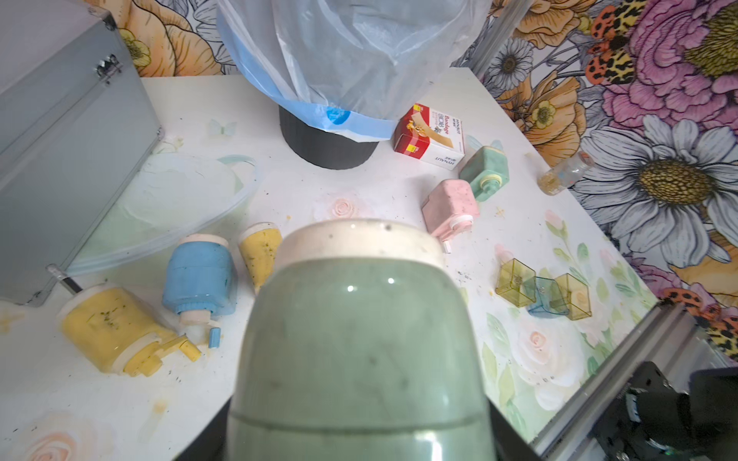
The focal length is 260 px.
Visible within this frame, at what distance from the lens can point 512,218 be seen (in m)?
0.53

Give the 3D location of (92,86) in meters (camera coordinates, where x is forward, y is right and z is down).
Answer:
(0.266, -0.276, -0.132)

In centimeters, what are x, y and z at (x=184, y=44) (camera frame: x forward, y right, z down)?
(43.8, -29.8, -28.3)

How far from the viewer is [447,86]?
2.309 feet

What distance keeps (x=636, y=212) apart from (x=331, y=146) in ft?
2.27

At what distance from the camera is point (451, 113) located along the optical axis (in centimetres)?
64.7

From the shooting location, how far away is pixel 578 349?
431 millimetres

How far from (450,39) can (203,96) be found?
0.41 metres

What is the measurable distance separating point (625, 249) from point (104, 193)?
3.244 feet

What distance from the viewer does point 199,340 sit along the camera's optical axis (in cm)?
29.5

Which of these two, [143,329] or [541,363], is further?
[541,363]

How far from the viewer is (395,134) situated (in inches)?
21.39

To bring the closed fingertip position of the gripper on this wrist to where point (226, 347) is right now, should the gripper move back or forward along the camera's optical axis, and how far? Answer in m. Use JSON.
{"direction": "forward", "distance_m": 0.204}

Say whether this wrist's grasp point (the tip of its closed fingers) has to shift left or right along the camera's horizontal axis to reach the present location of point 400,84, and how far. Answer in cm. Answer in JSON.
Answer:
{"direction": "right", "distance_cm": 4.9}

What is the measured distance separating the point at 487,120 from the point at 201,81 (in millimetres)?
658

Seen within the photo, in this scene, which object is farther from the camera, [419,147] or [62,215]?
[419,147]

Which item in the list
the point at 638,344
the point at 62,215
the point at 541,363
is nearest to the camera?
the point at 62,215

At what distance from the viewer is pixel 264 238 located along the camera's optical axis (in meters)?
0.28

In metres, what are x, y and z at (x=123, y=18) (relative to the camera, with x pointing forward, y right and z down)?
(0.380, -0.349, -0.283)

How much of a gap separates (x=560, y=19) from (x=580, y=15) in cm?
4.3

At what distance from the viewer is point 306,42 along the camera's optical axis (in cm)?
27.1

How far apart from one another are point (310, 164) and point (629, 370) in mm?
625

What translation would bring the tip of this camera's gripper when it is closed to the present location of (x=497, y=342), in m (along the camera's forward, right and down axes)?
(0.300, 0.208, 0.120)

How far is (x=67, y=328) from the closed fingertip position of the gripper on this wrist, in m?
0.27

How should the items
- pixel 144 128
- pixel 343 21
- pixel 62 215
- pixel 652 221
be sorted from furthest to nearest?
pixel 652 221 → pixel 144 128 → pixel 62 215 → pixel 343 21

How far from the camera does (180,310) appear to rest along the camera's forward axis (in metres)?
0.24

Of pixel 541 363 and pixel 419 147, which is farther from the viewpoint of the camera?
pixel 419 147
